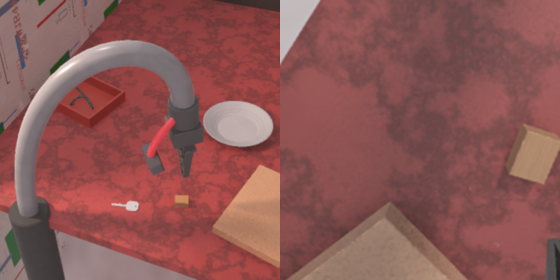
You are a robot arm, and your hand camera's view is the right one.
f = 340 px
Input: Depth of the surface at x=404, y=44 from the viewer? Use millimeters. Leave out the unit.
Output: 200
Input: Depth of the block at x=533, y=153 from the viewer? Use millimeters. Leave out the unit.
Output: 199
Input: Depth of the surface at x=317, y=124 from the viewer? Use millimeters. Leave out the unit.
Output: 221
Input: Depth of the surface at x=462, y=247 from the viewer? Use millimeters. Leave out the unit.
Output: 244
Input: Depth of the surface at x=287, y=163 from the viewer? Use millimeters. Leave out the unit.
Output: 232
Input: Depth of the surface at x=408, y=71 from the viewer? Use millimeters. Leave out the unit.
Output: 205
